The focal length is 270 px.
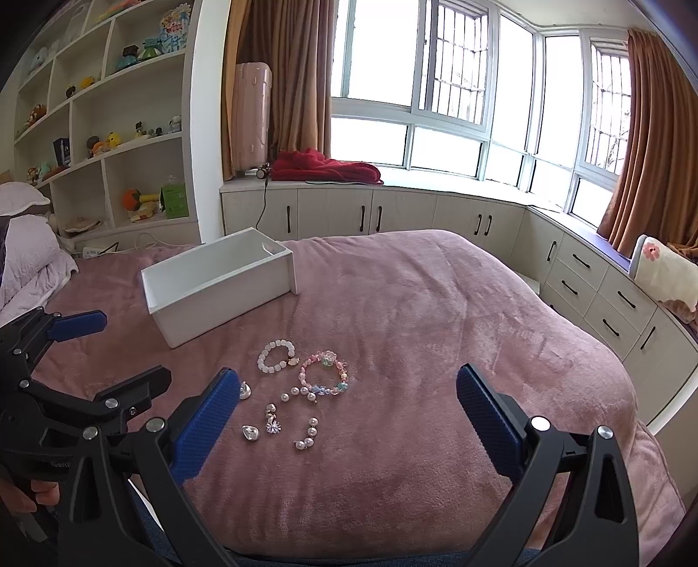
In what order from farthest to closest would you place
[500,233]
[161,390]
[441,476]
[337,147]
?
[337,147] → [500,233] → [441,476] → [161,390]

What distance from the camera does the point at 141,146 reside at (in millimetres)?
678

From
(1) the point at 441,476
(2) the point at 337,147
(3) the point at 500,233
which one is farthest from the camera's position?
(2) the point at 337,147

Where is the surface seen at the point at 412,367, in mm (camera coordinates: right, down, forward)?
(98, 118, 394)

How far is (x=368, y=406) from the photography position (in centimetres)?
33.9

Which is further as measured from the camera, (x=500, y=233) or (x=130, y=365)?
(x=500, y=233)

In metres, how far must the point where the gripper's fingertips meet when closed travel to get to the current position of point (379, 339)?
0.327

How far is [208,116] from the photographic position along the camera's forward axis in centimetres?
75.3

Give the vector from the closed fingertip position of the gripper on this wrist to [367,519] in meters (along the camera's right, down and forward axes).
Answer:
(0.018, 0.192, 0.066)

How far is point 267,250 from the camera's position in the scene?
59.4 cm

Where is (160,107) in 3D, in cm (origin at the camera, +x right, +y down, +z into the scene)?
(-67.4, -65.5, 61.3)

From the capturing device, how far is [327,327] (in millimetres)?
469

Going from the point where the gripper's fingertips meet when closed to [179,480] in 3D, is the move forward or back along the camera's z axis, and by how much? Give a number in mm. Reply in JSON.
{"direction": "back", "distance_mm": 75}

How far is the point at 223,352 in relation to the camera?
0.411 m

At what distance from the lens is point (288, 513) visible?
0.206 meters

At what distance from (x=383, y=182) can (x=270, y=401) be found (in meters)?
1.117

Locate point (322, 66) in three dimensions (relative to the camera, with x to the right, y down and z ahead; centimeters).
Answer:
(-14.6, -126.8, 111.9)

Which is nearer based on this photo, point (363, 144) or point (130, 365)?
point (130, 365)

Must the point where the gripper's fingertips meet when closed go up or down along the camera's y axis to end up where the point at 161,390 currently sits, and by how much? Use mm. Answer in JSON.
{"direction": "down", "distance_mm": 22}

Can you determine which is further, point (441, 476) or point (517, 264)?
point (517, 264)

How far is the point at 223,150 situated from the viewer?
1006 mm

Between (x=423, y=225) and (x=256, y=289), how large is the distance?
1069 mm

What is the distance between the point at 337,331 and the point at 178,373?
28.6 centimetres

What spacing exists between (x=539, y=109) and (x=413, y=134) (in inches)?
52.87

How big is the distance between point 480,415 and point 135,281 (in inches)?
30.77

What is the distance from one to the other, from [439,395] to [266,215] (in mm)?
1073

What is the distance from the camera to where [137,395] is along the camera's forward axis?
0.323 feet
